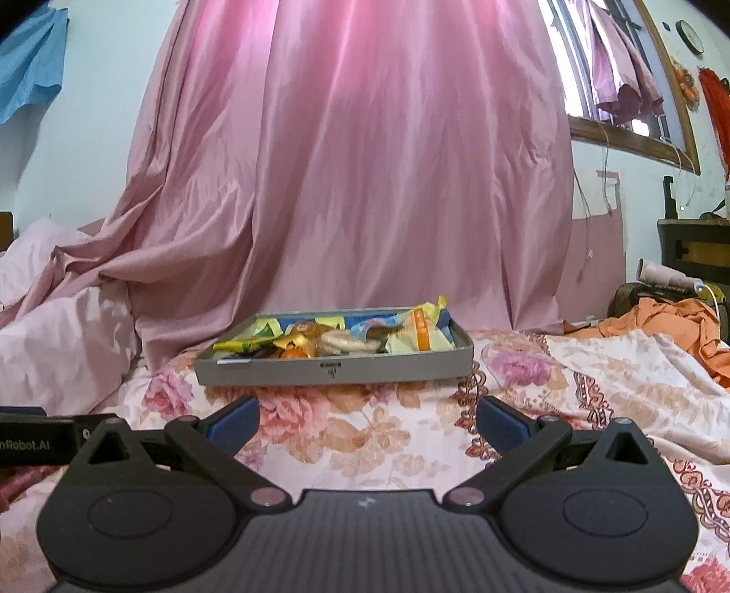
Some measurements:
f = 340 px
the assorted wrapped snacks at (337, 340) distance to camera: 390 millimeters
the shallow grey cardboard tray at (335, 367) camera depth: 373 millimeters
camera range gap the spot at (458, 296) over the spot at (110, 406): 351 millimeters
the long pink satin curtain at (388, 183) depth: 630 millimeters
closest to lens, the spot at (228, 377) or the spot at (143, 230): the spot at (228, 377)
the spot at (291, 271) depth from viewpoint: 694 millimeters
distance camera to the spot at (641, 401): 321 millimeters
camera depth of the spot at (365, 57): 609 millimeters
